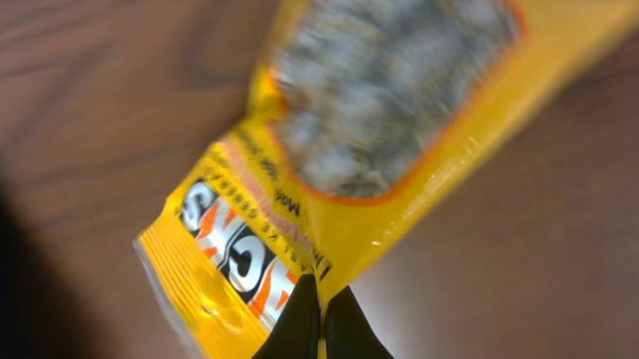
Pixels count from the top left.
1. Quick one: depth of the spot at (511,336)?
I'd estimate 0.165 meters.
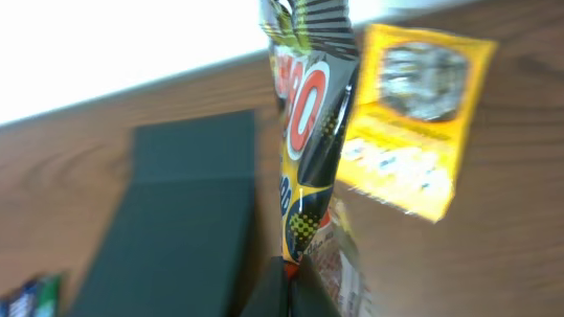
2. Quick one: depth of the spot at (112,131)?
I'd estimate 0.504 meters.
